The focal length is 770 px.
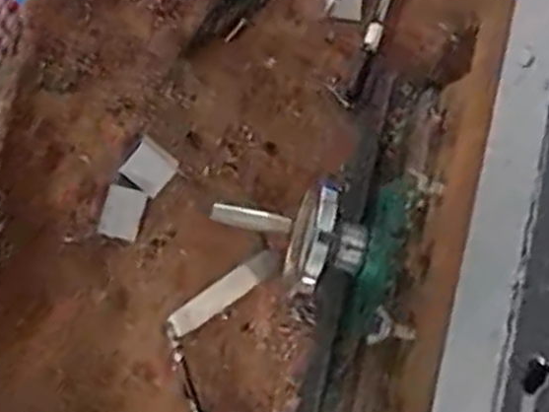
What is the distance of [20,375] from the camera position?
0.58 metres

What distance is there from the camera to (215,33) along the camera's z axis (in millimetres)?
626

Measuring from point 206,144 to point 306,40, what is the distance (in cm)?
12.0

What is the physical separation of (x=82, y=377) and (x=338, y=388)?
0.19m

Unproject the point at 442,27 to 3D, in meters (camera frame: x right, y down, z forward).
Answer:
(0.139, -0.150, 0.650)

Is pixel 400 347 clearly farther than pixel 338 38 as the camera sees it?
No

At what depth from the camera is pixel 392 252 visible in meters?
0.53

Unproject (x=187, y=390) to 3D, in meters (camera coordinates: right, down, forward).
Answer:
(-0.065, 0.137, 0.578)

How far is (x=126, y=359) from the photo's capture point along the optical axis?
582 millimetres

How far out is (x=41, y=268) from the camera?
592 mm

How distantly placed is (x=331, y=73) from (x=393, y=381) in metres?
0.25

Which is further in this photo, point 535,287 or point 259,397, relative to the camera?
point 259,397

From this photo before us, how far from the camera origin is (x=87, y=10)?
604 mm

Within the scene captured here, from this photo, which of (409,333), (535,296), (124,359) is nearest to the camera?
(535,296)

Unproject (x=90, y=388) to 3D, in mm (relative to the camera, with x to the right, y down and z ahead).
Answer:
(-140, 139, 582)

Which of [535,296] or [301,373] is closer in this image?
[535,296]

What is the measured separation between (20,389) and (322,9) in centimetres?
38.7

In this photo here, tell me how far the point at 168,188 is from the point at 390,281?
189 mm

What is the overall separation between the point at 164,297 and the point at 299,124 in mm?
174

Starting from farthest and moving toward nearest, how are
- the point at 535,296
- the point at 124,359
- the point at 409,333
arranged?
the point at 124,359 > the point at 409,333 > the point at 535,296

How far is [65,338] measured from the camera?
587mm

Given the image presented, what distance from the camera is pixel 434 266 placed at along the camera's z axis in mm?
516

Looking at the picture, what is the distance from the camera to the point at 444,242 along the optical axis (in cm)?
51.5
